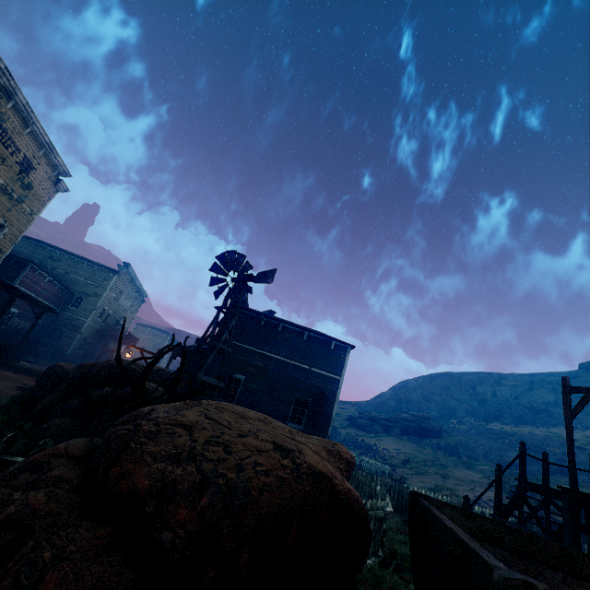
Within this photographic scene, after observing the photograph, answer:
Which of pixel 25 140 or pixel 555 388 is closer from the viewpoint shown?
pixel 25 140

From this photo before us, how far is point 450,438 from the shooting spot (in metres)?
47.4

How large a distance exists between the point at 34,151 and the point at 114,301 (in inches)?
855

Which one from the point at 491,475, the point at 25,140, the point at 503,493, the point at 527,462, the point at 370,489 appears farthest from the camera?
the point at 527,462

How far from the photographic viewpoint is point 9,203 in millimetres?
17969

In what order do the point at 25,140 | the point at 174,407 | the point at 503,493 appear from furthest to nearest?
the point at 503,493 > the point at 25,140 > the point at 174,407

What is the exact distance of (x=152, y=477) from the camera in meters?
1.26

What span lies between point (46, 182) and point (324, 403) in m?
23.4

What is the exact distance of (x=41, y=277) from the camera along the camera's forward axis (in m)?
26.5

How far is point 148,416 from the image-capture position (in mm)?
1680

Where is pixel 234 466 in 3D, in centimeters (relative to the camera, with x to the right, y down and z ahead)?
(-28, 80, 136)

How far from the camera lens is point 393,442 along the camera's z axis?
4372 centimetres

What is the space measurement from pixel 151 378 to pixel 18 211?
1966 cm

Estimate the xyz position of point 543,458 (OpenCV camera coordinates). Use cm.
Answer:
(884, 582, 1050)

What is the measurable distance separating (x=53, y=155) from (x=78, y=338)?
1967 cm

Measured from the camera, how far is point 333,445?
1976 mm

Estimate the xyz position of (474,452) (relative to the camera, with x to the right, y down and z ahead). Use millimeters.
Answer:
(25813, 22628, 42469)

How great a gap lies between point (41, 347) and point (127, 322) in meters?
16.8

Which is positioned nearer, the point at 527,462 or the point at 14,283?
the point at 14,283

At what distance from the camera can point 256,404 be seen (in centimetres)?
1653

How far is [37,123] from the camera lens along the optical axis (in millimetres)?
17266

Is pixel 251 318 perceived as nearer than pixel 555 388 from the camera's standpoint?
Yes

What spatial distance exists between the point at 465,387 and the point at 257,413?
78867mm
